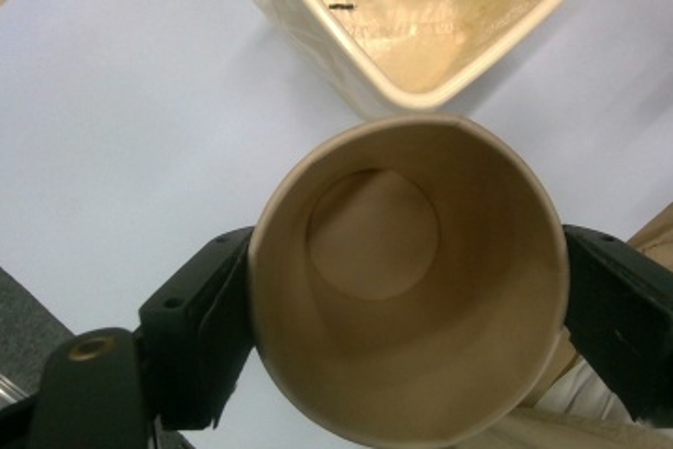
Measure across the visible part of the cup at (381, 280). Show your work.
Real size ≈ 6.3 cm
Edges: (249, 280), (567, 280)
Apparent size = 567 - 249 = 318 px
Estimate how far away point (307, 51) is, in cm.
27.4
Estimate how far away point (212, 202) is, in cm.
34.9
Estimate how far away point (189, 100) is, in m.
0.337
